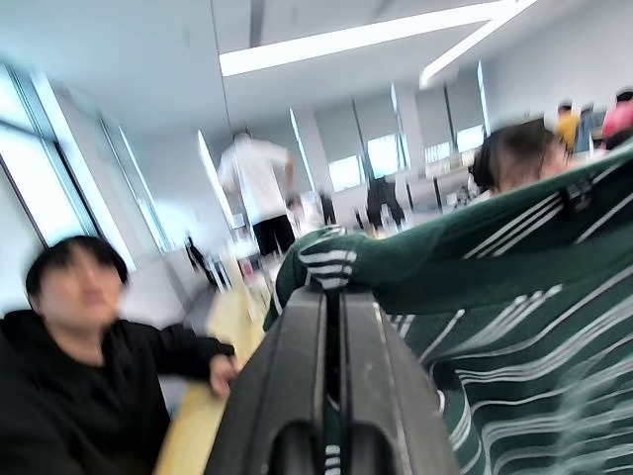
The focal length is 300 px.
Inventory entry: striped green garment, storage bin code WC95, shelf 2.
ok so the spot at (444, 332) and the spot at (363, 313), which one is further away from the camera in this shot
Use a full sentence.
=> Of the pair the spot at (444, 332) and the spot at (363, 313), the one farther out is the spot at (444, 332).
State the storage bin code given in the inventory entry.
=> WC95
Estimate how far from the lens the spot at (78, 404) is. No need to be exact. Use a full sentence.
=> The estimated depth of the spot at (78, 404) from the camera is 542 mm.
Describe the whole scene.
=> A dark gripper reaches up from the bottom of a tilted, slightly blurry view and meets a green fabric with white stripes that fills the right side. A person in a black top sits at a light wooden table on the left. Behind them is a bright room with windows, long ceiling lights and several other people.
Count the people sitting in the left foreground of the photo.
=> There is one person sitting in the left foreground.
